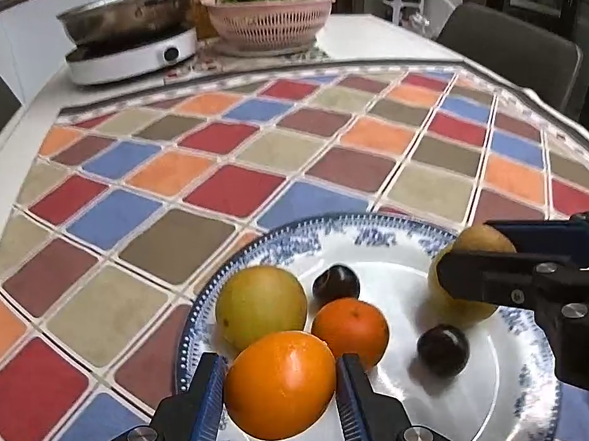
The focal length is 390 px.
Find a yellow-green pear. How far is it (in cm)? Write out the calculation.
Location: (259, 307)
Edge pixels: (215, 322), (302, 287)
Span in pixels = sqrt((302 - 215)**2 + (322 - 287)**2) = 94 px
True span ~ 4.7 cm
Distance = focal length * true span / span in pixels = 390 * 4.7 / 94 = 19.5 cm
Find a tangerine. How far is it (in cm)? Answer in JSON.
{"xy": [350, 330], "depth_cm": 18.3}
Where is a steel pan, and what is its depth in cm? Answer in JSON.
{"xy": [127, 17], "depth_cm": 49.0}
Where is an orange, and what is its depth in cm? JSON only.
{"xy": [280, 384], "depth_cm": 10.1}
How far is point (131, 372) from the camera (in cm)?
20.7
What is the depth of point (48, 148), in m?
0.422
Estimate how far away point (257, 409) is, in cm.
10.0
